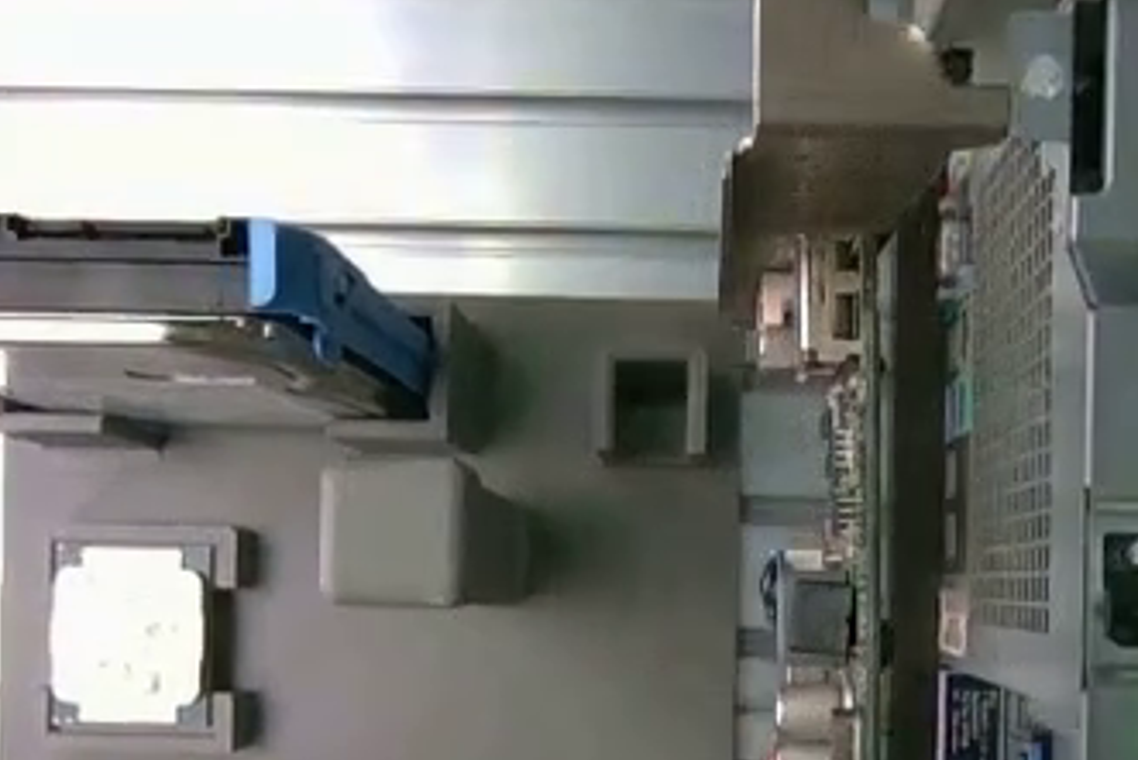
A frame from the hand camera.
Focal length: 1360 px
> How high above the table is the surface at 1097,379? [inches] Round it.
Roughly 6 in
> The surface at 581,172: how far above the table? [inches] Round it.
Roughly 0 in
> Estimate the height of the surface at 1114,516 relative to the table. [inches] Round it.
Roughly 6 in
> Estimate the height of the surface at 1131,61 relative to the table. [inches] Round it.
Roughly 6 in
